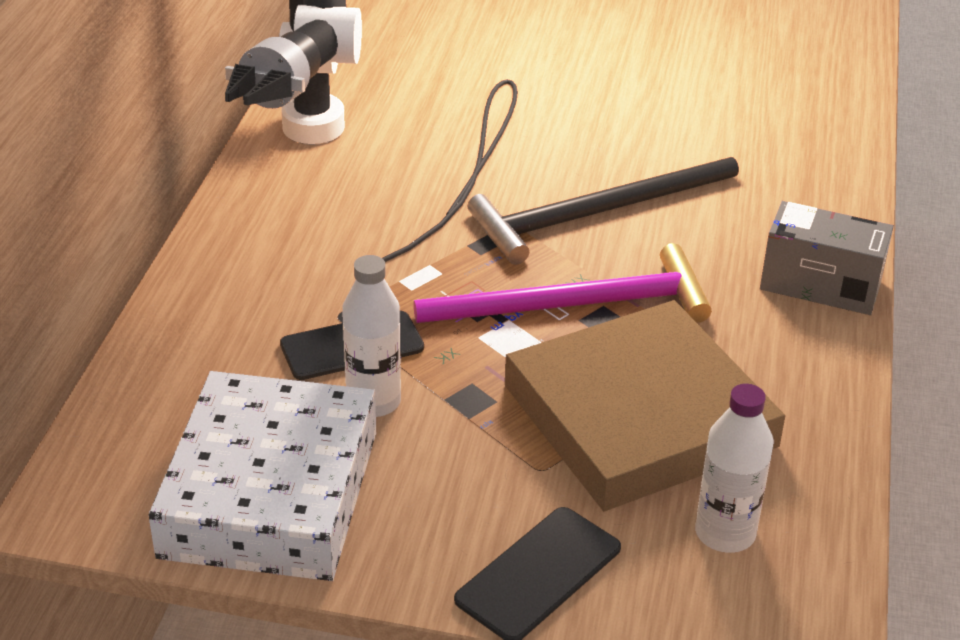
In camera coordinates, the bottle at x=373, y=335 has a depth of 1.5 m.
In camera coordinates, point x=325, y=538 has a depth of 1.4 m.
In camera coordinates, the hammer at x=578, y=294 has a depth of 1.7 m.
